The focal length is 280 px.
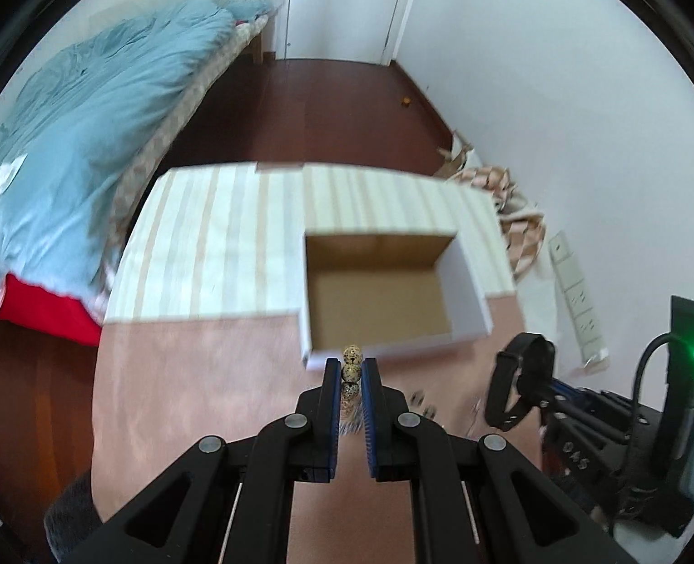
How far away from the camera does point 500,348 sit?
0.321 metres

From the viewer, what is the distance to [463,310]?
306 millimetres

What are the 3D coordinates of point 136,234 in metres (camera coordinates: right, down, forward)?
(-0.305, -0.072, 0.316)

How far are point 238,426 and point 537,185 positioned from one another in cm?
105.2

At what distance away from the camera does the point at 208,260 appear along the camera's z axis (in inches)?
12.44

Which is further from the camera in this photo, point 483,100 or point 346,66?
point 346,66

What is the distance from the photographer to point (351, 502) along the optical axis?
0.713ft

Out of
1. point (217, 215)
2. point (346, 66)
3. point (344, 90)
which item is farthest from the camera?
point (346, 66)

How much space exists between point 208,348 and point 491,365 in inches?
13.27

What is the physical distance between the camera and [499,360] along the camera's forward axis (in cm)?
17.3

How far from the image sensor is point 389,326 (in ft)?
1.019

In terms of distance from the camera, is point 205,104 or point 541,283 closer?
point 541,283

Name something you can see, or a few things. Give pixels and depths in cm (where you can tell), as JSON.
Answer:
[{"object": "watch", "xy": [524, 380], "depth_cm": 17.2}, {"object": "open cardboard box", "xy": [379, 298], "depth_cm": 32.5}, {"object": "speckled tan bead bracelet", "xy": [350, 369]}, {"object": "blue duvet", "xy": [75, 135]}, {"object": "pink table", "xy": [188, 385], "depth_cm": 24.7}]

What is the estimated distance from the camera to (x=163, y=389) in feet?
0.781

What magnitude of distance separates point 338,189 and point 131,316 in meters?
0.336

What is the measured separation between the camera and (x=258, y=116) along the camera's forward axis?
3.942ft

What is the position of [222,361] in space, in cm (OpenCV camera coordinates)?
(-13.2, 8.3, 26.6)

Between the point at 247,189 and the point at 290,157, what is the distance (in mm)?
804
